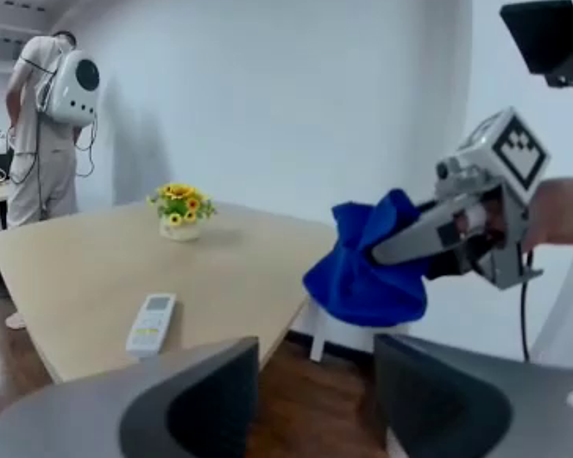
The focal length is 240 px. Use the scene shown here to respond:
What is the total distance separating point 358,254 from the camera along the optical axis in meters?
0.193

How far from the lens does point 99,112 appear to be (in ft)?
4.946

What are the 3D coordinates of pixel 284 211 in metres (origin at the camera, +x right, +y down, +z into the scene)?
(-0.012, -0.083, 1.131)

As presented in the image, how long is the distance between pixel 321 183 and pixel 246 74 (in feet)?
2.130

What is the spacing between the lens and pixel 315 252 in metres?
0.712

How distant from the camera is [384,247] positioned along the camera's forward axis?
7.32 inches

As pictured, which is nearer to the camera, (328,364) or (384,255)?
(384,255)

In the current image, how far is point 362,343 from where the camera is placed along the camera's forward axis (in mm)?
1120

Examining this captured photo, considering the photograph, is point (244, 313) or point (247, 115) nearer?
point (244, 313)

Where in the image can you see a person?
(44, 145)

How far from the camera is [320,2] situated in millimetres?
791

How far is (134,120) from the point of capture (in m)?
1.375

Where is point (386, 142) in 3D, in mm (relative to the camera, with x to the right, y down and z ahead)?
(400, -348, 871)

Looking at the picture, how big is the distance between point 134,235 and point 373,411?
1.141 metres

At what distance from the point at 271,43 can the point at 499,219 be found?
1177 millimetres

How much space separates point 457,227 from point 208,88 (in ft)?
4.342

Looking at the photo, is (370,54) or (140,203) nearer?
(370,54)

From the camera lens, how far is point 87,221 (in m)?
0.726
